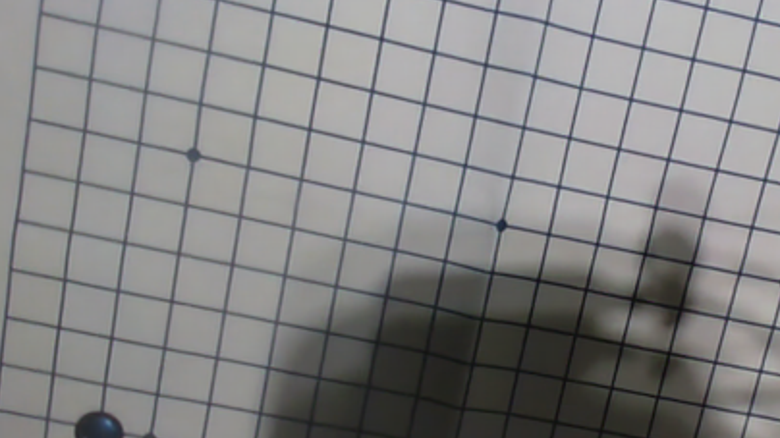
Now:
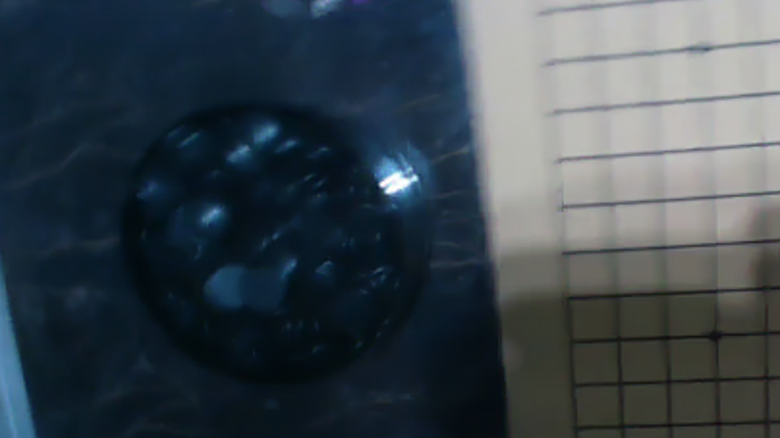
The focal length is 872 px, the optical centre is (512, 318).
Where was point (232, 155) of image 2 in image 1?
out of view
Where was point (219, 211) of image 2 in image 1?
out of view
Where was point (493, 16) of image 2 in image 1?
out of view
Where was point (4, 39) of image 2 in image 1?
out of view
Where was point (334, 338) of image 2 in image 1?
out of view
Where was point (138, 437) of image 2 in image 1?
out of view
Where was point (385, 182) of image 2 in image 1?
out of view
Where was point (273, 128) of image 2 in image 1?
out of view
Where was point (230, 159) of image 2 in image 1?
out of view
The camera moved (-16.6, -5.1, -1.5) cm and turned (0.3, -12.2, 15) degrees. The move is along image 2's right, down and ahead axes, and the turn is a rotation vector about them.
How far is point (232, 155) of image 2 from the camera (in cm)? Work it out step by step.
Same point in image 1: out of view, so can't triangulate
Estimated depth ~ 38.2 cm
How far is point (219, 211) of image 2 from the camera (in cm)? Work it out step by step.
Same point in image 1: out of view, so can't triangulate
Estimated depth ~ 38.9 cm
